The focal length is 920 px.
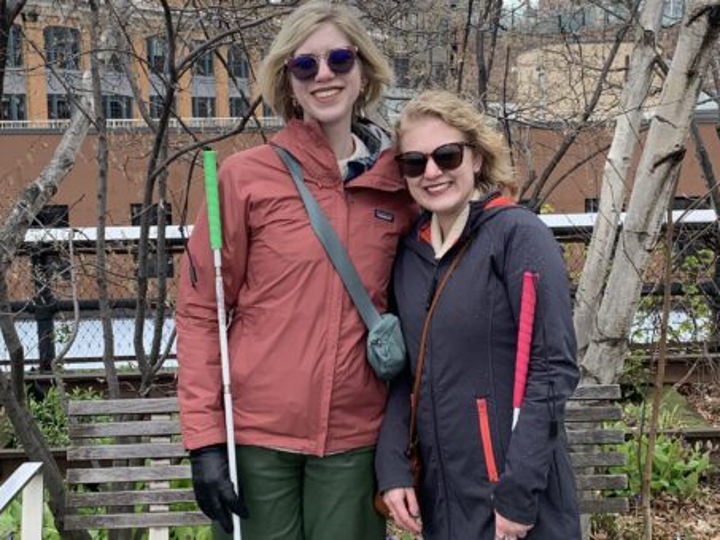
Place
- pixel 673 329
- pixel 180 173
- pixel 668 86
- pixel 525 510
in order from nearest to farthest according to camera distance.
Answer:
pixel 525 510 < pixel 668 86 < pixel 673 329 < pixel 180 173

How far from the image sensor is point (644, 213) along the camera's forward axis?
3461 mm

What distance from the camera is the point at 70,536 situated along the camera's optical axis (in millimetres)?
3787

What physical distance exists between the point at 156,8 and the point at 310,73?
3788 millimetres

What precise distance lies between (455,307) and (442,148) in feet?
1.40

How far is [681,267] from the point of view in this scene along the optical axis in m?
7.25

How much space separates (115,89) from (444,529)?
16.1ft

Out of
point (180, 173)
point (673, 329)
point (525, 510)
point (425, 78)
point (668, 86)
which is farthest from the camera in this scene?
point (180, 173)

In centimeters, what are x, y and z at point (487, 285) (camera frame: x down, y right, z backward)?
(4, 32, -235)

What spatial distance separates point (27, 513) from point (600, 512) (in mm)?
2270

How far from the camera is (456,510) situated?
2461mm

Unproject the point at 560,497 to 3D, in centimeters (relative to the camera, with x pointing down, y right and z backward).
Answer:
(59, 52, -238)

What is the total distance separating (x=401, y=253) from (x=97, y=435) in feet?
6.15

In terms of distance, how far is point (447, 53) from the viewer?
591 cm

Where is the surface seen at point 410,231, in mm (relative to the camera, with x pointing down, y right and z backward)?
(-110, 144, -2610)

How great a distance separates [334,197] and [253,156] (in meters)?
0.26

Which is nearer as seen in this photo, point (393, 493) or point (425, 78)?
point (393, 493)

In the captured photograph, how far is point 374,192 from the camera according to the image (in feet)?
8.52

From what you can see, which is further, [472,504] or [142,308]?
[142,308]

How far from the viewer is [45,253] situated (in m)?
7.64

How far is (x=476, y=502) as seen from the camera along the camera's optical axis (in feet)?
7.90

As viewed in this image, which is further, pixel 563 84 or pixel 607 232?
pixel 563 84

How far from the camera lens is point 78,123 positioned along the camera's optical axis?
637 centimetres
